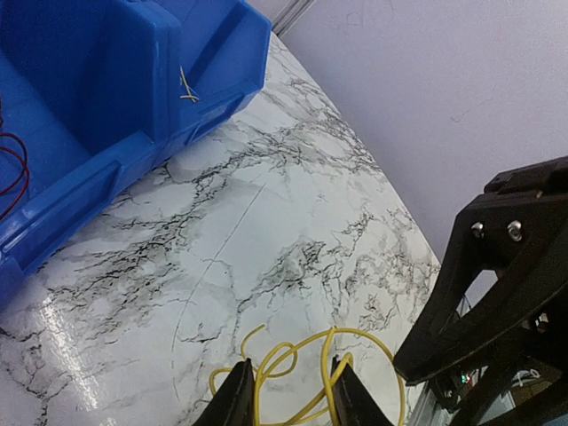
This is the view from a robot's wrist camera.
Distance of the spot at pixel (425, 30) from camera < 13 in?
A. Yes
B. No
B
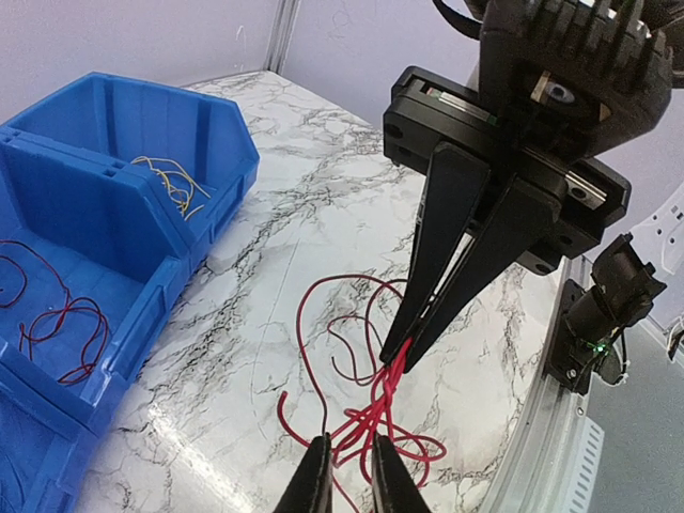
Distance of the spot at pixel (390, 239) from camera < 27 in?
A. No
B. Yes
B
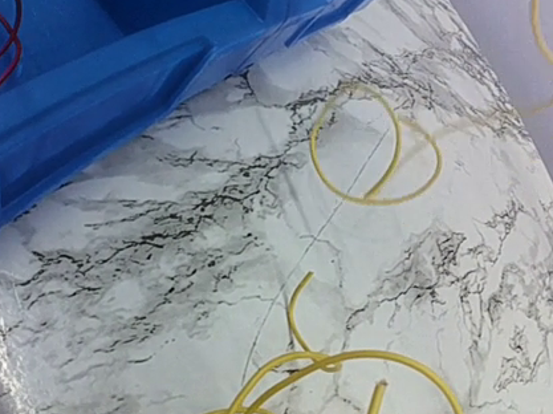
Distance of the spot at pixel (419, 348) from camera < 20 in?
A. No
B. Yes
B
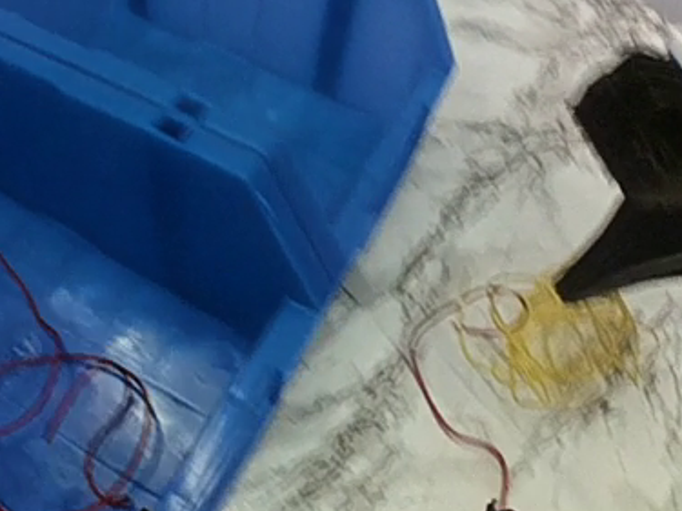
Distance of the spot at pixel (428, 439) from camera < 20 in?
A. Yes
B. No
A
